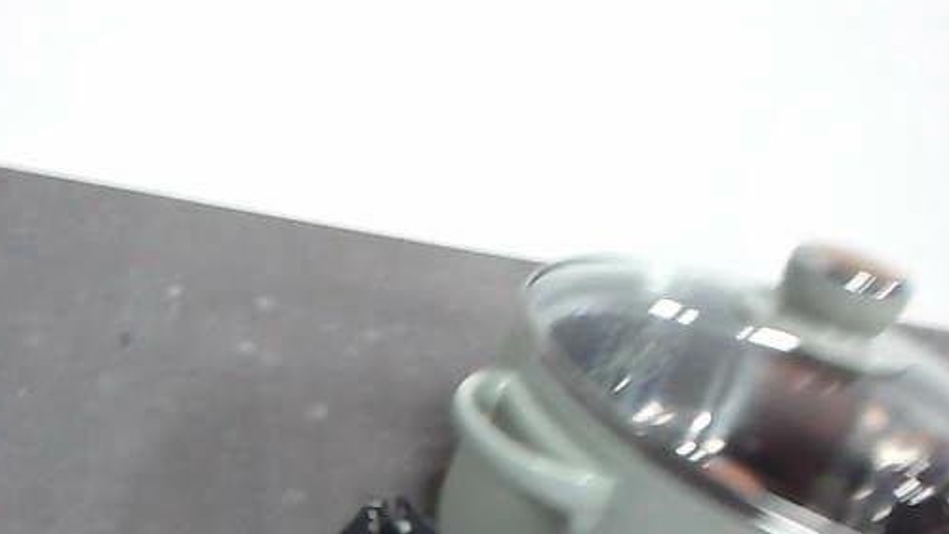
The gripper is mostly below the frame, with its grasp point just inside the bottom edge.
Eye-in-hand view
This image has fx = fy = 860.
Q1. Measure the sideways offset of the lid from the jaws.
Options: right: 16.6 cm | left: 16.6 cm
A1. right: 16.6 cm

Q2. In gripper-forward terms, how far away is the lid from the tips?
Options: 25.3 cm | 13.6 cm | 7.3 cm
A2. 25.3 cm

